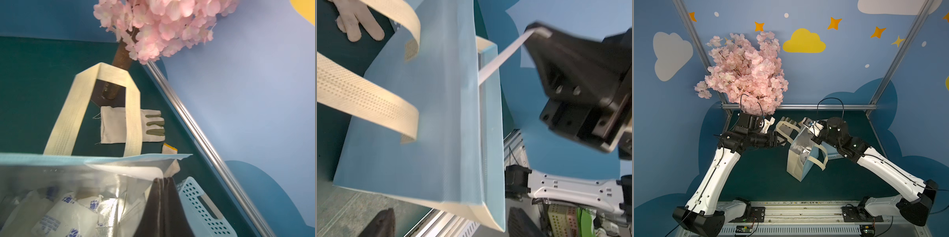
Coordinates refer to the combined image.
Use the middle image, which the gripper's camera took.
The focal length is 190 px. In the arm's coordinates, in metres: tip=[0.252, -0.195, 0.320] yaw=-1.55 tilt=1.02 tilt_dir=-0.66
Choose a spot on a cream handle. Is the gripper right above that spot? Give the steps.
Cream handle: pixel (319, 74)
Spot straight below the gripper: (318, 175)
Error right in the image ≈ -0.058 m
Error up in the image ≈ 0.067 m
Image right, in the arm's axes = (cos(yaw), sin(yaw)) = (cos(-1.55), sin(-1.55)) = (0.021, -1.000)
Image up, in the arm's axes = (-sin(yaw), cos(yaw)) = (1.000, 0.021)
Move = error right × image right + error up × image up = -0.058 × (0.021, -1.000) + 0.067 × (1.000, 0.021) = (0.066, 0.059) m
Goal = tip + move = (0.252, -0.195) + (0.066, 0.059) = (0.318, -0.136) m
Length of the move = √(0.066² + 0.059²) = 0.089 m
Lined up (within 0.02 m)? 0.089 ≥ 0.02, so no
